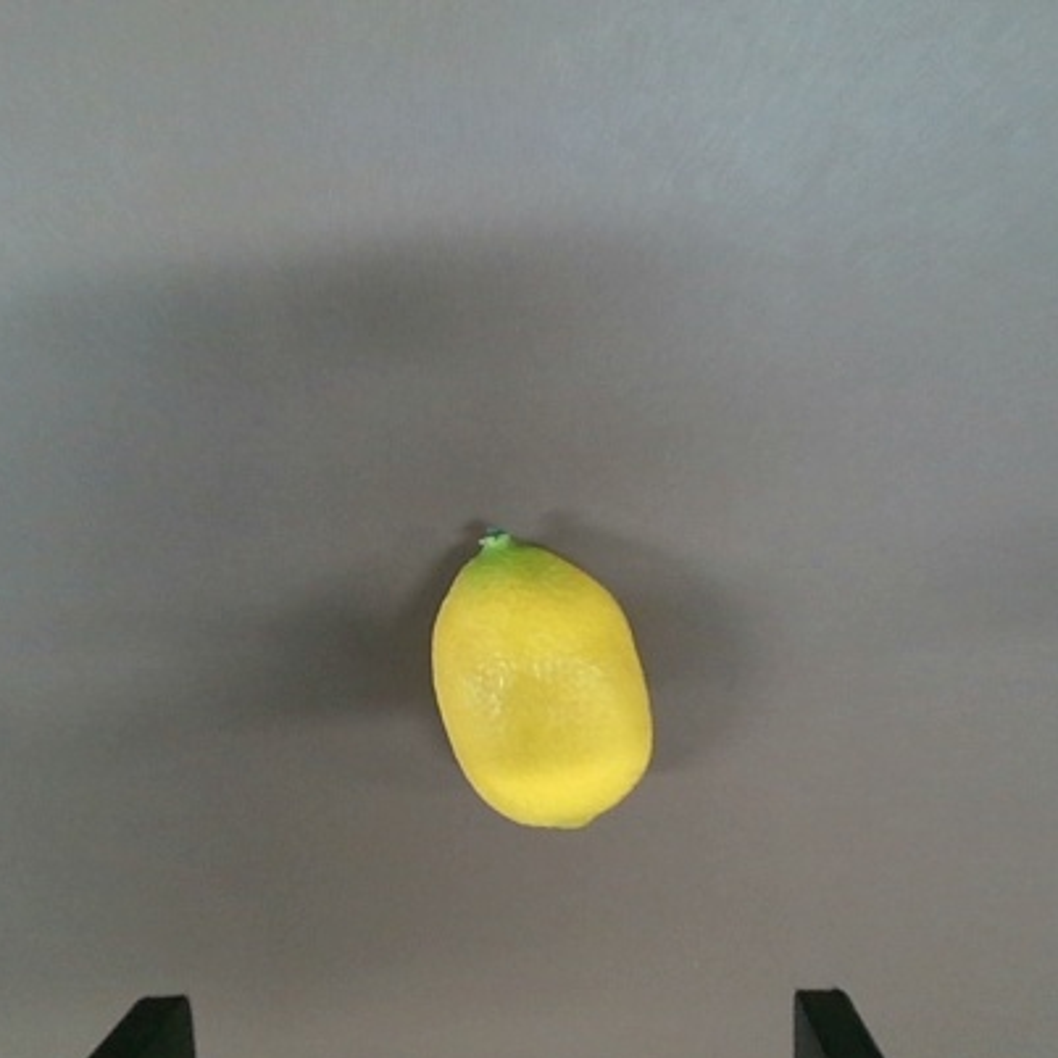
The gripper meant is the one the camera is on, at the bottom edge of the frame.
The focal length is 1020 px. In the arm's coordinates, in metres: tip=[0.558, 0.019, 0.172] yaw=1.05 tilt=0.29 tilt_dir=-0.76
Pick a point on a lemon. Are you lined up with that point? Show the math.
Lemon: at (543, 698)
Where the gripper would land: (555, 658)
Gap right in the picture ≈ -0.003 m
Gap up in the picture ≈ -0.011 m
Picture right, in the arm's axes = (cos(yaw), sin(yaw)) = (cos(1.05), sin(1.05)) = (0.498, 0.867)
Picture up, in the arm's axes = (-sin(yaw), cos(yaw)) = (-0.867, 0.498)
Move = gap right × picture right + gap up × picture up = -0.003 × (0.498, 0.867) + (-0.011) × (-0.867, 0.498) = (0.008, -0.008) m
New position = tip + move = (0.558, 0.019) + (0.008, -0.008) = (0.566, 0.011) m
Distance to move = √(0.008² + (-0.008)²) = 0.011 m
Lined up (within 0.02 m)? 0.011 < 0.02, so yes
